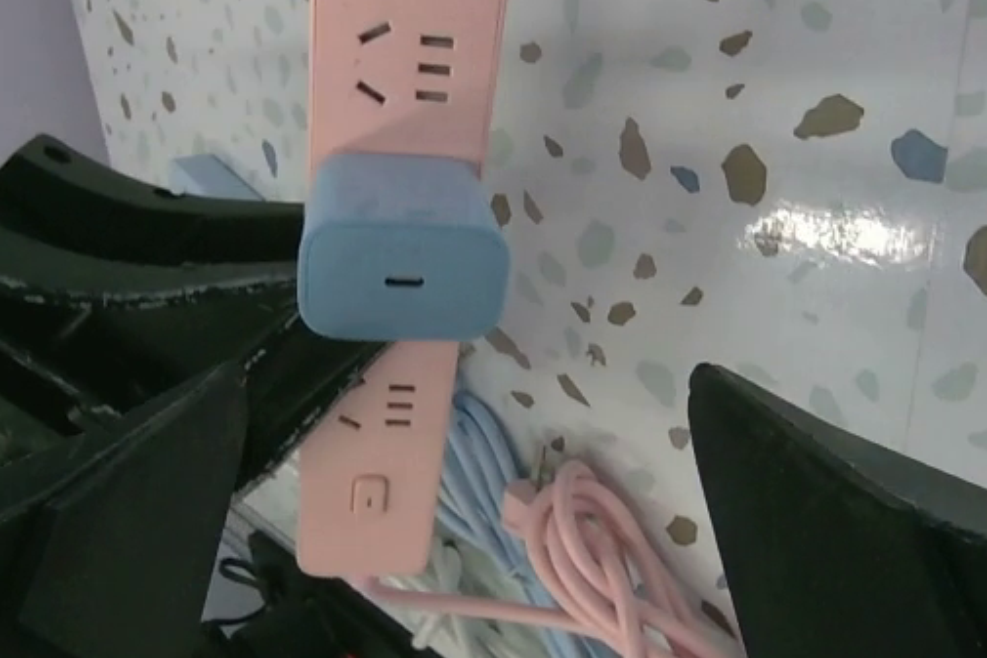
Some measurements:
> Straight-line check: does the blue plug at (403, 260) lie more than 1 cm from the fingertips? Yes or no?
Yes
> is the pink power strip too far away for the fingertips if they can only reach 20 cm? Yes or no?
No
